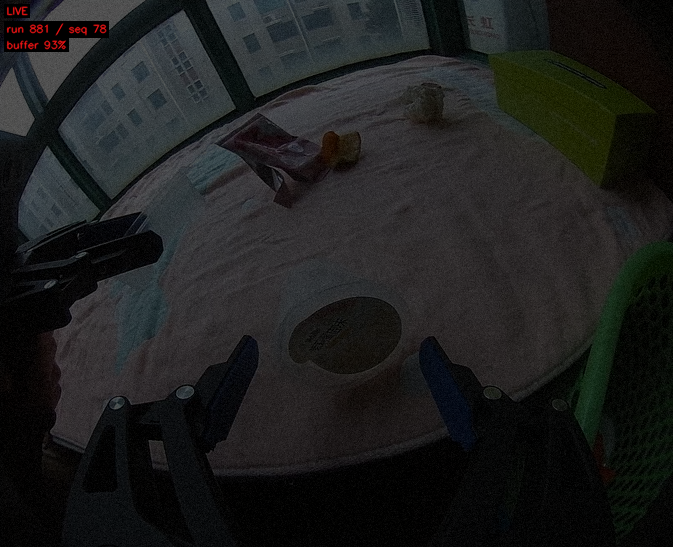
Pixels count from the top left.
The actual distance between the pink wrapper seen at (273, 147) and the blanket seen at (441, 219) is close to 20.2 centimeters.
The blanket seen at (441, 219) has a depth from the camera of 18.5 centimeters.
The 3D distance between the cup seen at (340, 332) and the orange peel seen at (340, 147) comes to 21.3 centimeters.
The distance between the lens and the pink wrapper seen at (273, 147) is 26.8 centimeters.
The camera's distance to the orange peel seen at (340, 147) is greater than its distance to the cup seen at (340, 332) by 14.3 centimeters.
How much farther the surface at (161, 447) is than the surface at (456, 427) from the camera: 6.9 centimeters.
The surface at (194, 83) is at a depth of 48.4 centimeters.
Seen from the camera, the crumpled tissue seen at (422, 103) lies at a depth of 24.4 centimeters.
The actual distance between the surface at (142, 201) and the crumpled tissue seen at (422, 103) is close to 60.6 centimeters.
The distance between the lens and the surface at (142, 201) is 46.8 centimeters.
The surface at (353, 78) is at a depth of 48.6 centimeters.
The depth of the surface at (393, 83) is 40.5 centimeters.
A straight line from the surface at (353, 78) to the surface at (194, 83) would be 43.0 centimeters long.
